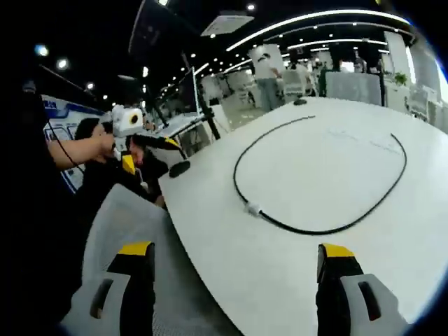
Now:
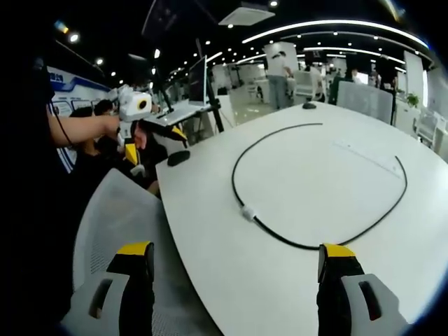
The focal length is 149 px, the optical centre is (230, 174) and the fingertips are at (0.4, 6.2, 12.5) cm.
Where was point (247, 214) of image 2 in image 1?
[253, 211]
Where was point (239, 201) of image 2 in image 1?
[243, 199]
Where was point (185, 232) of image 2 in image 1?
[192, 240]
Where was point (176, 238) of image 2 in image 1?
[183, 247]
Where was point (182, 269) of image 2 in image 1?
[196, 275]
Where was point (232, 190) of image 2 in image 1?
[235, 190]
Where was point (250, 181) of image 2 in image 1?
[252, 180]
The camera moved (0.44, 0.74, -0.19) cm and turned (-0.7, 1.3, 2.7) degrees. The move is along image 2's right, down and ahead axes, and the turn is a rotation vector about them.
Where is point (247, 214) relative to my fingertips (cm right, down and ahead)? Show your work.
Same point in image 1: (253, 211)
Lens distortion: small
With the camera's turn undone = (253, 211) rotated by (0.7, -1.3, -2.7) degrees = (251, 208)
Shift in y = 208 - 214 = -6 px, too small to triangulate
Depth by eye ~ 29.1 cm
Right of the camera ~ 3.5 cm
Down from the camera ~ 8.2 cm
From the fingertips = (right, down, depth) - fingertips = (3.5, 8.2, 29.1) - (0.4, 6.2, 12.5) = (3.1, 2.0, 16.6) cm
Is that point where the fingertips would close? no
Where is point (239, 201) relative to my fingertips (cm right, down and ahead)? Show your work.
Same point in image 1: (243, 199)
Lens distortion: small
With the camera's turn undone = (243, 199) rotated by (0.7, -1.3, -2.7) degrees = (241, 197)
Shift in y = 197 - 201 = -4 px, too small to triangulate
Depth by eye ~ 32.5 cm
Right of the camera = (x - centre x) * depth / focal length = (239 - 230) * 32.5 / 149 = 2.0 cm
Down from the camera = (y - centre y) * depth / focal length = (201 - 174) * 32.5 / 149 = 5.9 cm
From the fingertips = (right, down, depth) - fingertips = (2.0, 5.9, 32.5) - (0.4, 6.2, 12.5) = (1.6, -0.3, 20.0) cm
Is that point where the fingertips would close? no
